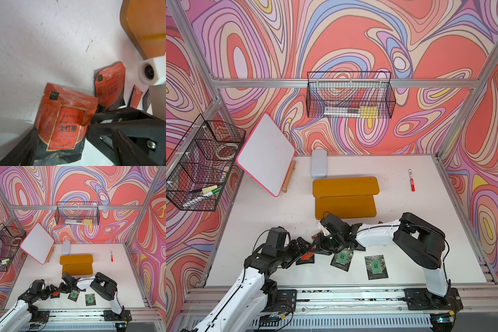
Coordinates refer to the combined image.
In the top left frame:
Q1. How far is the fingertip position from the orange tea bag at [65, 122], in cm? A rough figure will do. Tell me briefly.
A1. Measured at the fingertips, my distance to the orange tea bag at [65, 122] is 2 cm.

